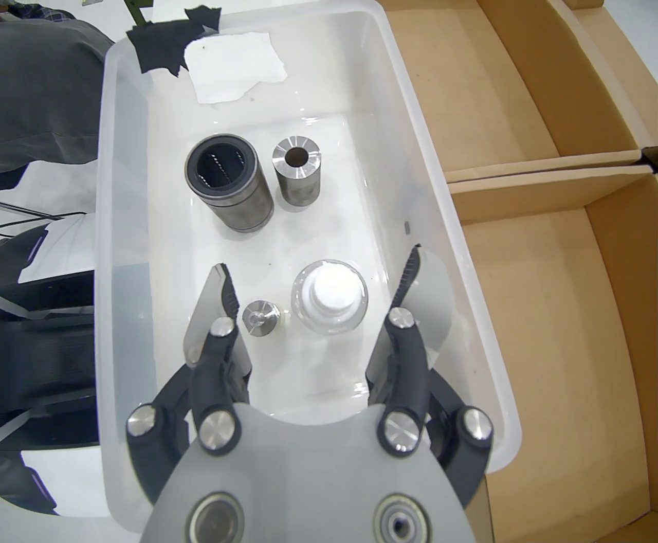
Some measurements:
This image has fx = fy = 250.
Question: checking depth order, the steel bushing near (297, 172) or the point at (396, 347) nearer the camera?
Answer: point at (396, 347)

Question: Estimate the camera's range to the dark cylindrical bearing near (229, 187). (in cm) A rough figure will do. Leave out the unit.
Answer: 16

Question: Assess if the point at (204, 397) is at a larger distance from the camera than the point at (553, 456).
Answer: no

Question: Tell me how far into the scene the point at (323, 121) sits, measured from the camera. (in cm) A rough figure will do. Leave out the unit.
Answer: 25

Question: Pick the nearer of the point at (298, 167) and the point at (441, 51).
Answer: point at (298, 167)

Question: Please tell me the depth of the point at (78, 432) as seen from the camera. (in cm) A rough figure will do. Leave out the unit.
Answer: 40

